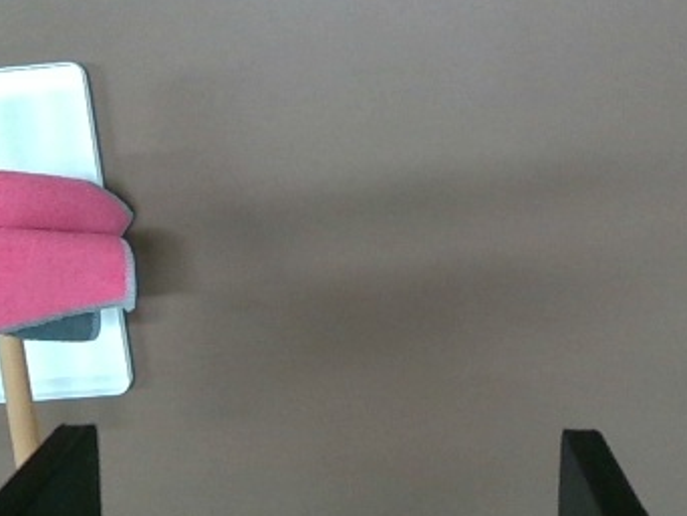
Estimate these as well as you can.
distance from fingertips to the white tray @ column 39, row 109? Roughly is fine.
17 in
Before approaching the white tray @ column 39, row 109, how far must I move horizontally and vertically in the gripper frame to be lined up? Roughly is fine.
left: 9 in, then up: 2 in
